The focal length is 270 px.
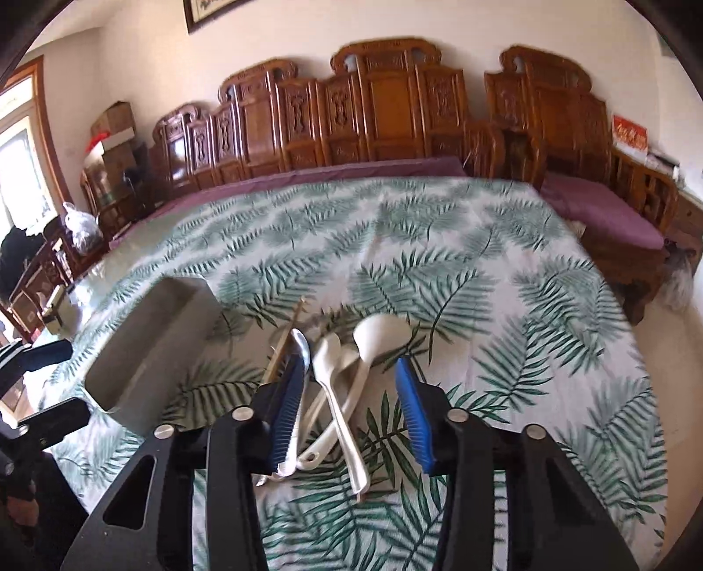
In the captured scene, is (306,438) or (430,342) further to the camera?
(430,342)

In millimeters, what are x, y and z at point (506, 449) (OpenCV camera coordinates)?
(48, 47, 63)

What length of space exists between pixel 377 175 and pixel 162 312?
2.964ft

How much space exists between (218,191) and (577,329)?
159.2cm

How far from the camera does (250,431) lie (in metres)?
0.071

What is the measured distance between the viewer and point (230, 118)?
3.916 feet

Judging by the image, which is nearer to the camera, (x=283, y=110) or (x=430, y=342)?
(x=430, y=342)

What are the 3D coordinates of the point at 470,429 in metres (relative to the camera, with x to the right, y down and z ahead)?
(0.035, 0.039, 0.067)

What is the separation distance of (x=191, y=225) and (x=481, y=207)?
27.73 inches

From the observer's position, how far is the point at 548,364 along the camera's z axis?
0.199 metres

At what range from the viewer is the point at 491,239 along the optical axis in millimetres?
360

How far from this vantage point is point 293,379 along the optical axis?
0.103m

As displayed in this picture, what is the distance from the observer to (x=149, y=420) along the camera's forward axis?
0.659ft

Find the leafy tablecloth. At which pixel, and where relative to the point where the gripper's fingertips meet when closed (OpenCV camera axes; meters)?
[439, 246], offset (0.125, -0.108, 0.234)

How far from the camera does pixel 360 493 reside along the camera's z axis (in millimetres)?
149

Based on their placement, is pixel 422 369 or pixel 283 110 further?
pixel 283 110

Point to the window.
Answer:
[17, 145]

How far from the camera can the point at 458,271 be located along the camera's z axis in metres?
0.319

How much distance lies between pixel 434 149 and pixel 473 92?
367 mm
